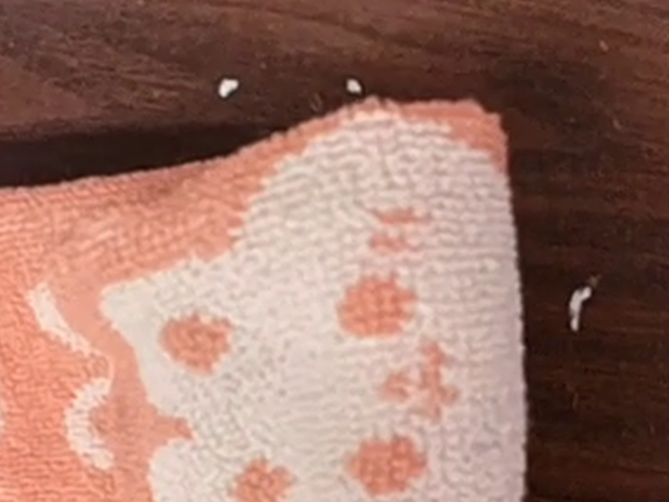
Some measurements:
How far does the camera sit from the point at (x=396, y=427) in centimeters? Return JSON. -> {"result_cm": 7.5}
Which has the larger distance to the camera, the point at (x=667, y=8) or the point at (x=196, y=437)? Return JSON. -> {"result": "point at (x=667, y=8)"}
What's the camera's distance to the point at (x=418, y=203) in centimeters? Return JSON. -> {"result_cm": 7.6}
